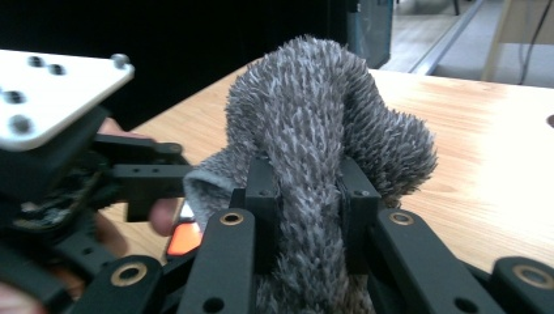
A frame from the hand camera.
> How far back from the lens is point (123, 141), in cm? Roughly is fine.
16 centimetres
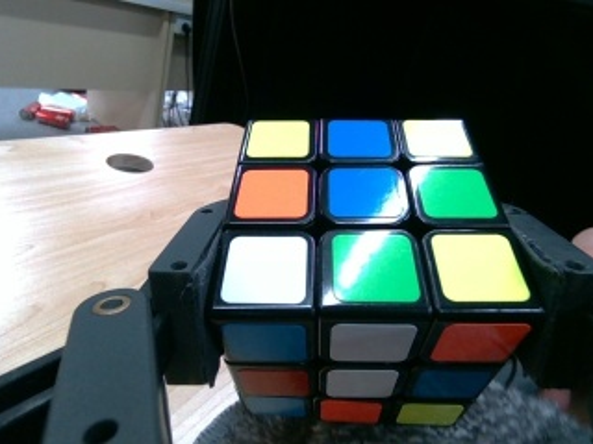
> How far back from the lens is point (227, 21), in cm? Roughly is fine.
135 centimetres
